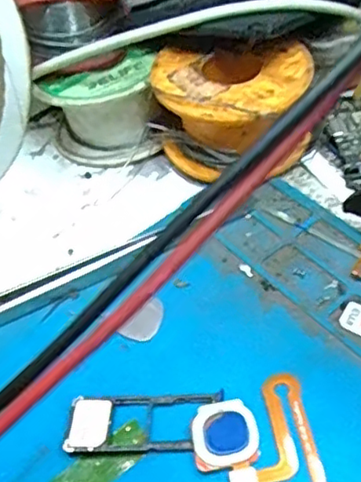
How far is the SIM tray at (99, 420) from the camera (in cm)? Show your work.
Edge pixels: (71, 408), (221, 400)
True size ≈ 3.8 cm
Apparent size = √((221 - 71)² + (408 - 400)²) = 150 px
Focal length ≈ 610 px
Distance = focal length · true size / apparent size = 610 · 3.8 / 150 = 15.5 cm
